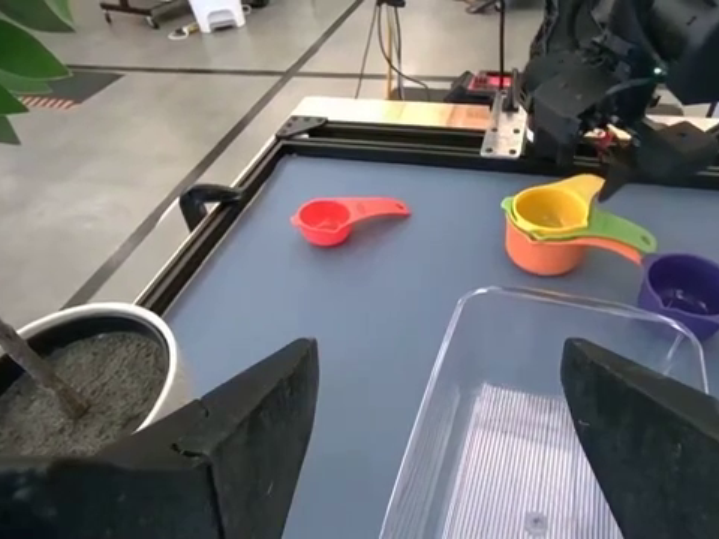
> For the log: distance between the point at (x=65, y=282) and the point at (x=213, y=86)?
1. 0.88 m
2. 1.65 m
2
> How far away from the viewer does the point at (x=171, y=213) sit?
1. 4.29 m
2. 17.45 m
3. 8.65 m
4. 2.13 m
4
> Estimate the true distance between the point at (x=155, y=113) and the point at (x=399, y=292).
1. 5.12 m
2. 2.83 m
2
> From this vantage point, how far off is the point at (x=262, y=47)?
1. 1.23 m
2. 2.06 m
3. 5.78 m
4. 3.45 m
4
